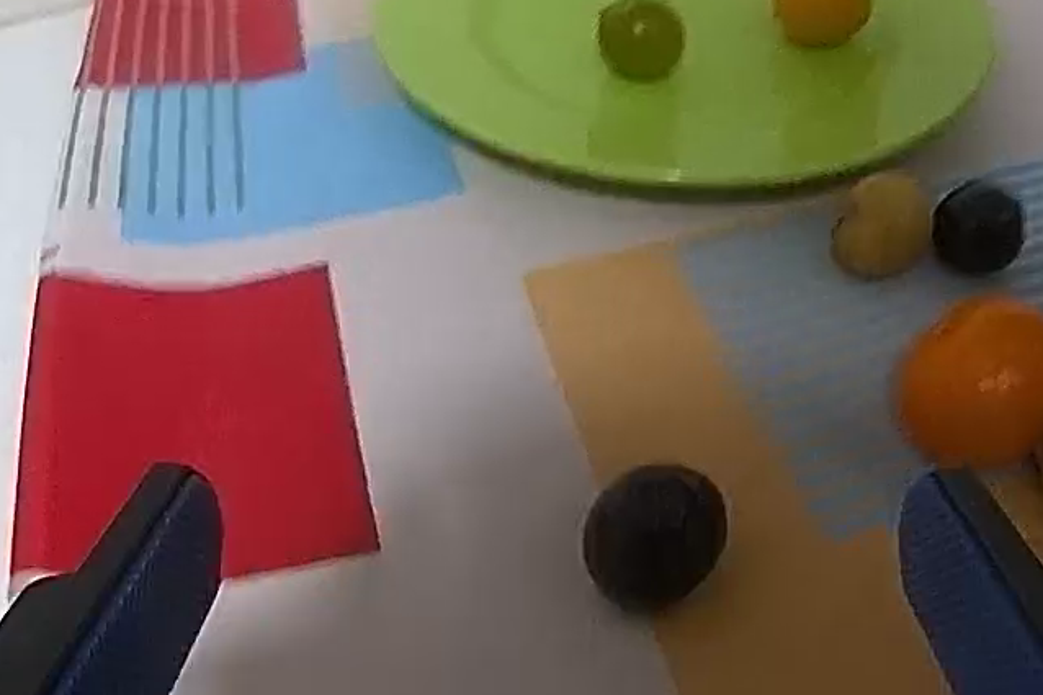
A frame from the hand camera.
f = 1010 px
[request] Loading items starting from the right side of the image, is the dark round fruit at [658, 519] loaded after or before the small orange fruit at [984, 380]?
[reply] after
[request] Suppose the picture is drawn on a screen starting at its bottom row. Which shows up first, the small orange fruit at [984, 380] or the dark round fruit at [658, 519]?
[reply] the dark round fruit
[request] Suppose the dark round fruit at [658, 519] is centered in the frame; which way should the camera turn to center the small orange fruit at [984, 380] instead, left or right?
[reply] right
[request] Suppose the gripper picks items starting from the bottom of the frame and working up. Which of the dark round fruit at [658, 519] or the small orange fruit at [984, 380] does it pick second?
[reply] the small orange fruit
